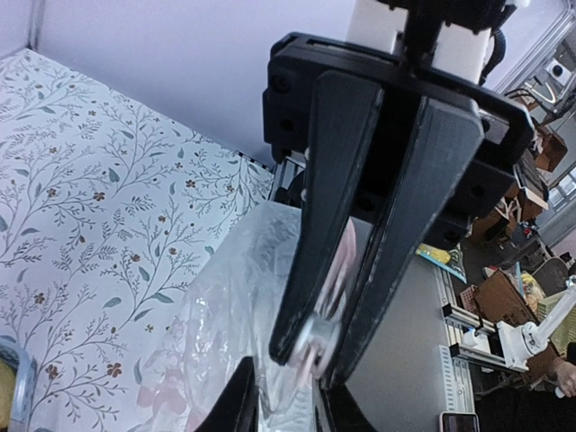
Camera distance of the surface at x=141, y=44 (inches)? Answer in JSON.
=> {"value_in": 21.3}
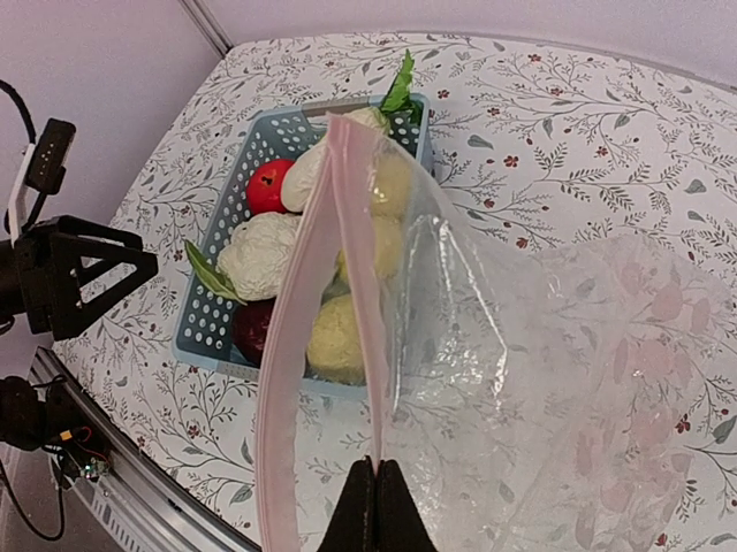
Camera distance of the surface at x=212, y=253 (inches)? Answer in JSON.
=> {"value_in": 15.1}
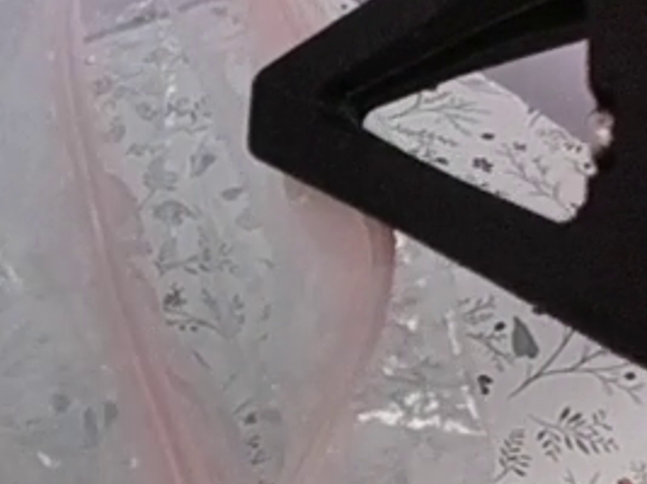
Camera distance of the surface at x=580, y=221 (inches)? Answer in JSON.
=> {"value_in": 3.5}
